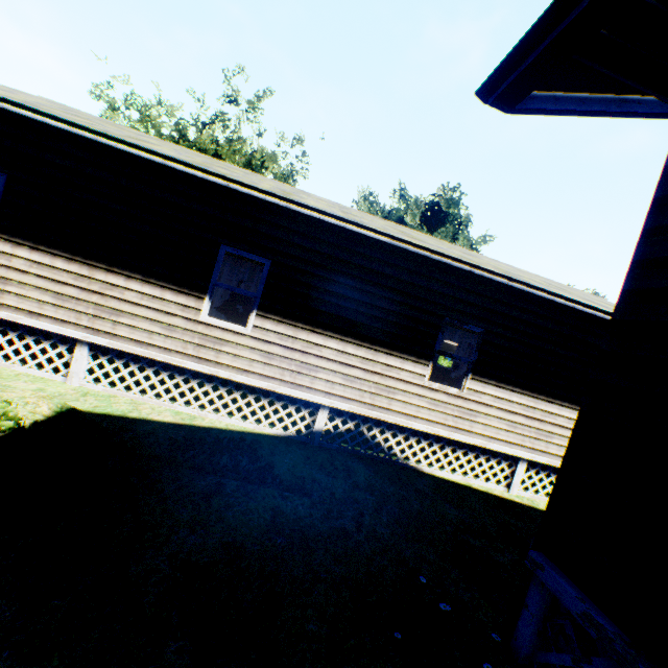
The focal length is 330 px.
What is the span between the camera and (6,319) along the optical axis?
6.44 metres

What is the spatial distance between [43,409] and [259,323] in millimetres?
3694

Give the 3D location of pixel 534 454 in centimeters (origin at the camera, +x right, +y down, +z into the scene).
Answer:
(484, 290, 804)

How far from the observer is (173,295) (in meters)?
6.72

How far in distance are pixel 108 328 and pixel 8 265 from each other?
2.06m

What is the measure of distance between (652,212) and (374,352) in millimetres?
5266

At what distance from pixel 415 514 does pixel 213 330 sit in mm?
5137

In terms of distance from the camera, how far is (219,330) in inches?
271

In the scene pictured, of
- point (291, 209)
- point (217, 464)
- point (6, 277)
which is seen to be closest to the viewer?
point (217, 464)

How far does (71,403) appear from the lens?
19.3 ft

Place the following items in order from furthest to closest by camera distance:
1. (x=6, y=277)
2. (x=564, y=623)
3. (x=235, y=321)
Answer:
(x=235, y=321)
(x=6, y=277)
(x=564, y=623)

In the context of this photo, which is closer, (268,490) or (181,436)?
(268,490)

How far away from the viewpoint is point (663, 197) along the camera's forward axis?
2.39m

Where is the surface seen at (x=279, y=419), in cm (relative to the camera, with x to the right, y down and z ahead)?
(-136, 211, 830)

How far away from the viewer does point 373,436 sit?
30.1ft

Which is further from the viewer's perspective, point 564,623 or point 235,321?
point 235,321

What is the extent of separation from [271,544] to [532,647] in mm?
2089

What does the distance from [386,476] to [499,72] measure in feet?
21.5

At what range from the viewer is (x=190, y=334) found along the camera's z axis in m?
6.82

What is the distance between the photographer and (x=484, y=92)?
277 cm

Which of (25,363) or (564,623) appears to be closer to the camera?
(564,623)

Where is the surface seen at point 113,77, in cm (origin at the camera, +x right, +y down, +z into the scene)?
(-1561, -1812, 2362)

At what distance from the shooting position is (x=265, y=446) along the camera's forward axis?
655 cm
